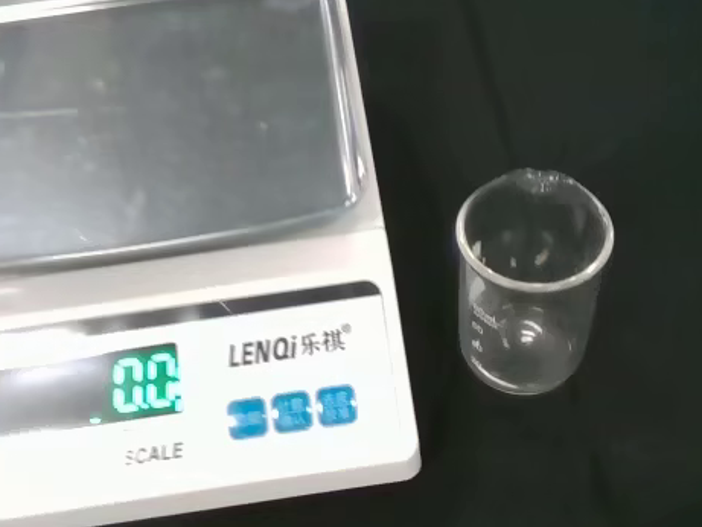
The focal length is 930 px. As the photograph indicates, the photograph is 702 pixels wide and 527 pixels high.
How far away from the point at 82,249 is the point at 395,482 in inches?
5.58

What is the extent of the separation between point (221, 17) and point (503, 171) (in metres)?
0.146

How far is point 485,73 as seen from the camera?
0.476 m

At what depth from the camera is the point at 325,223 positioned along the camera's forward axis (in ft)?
1.125

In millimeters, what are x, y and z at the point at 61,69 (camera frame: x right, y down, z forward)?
(-123, -83, 396)

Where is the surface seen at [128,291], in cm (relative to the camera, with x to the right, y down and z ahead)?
(-8.1, 1.0, 34.1)

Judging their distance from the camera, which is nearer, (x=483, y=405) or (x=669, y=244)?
(x=483, y=405)

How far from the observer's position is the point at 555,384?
36.0 cm

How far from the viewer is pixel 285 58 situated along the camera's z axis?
39.0 centimetres

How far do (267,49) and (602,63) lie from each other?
181 millimetres

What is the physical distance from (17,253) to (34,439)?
2.63 inches

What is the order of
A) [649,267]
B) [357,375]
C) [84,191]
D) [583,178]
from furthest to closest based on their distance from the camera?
[583,178] → [649,267] → [84,191] → [357,375]

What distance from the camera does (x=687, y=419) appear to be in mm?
352

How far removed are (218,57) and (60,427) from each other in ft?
0.543

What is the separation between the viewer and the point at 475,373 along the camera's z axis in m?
0.368

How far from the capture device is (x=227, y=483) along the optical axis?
324mm

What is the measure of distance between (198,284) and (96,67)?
119 mm

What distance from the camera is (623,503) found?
33.4cm

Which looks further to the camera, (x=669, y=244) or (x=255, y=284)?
(x=669, y=244)

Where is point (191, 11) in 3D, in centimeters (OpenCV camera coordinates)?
(-7.1, -11.2, 41.3)

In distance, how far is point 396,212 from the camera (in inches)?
16.65

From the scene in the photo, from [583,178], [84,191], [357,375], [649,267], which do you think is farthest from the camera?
[583,178]
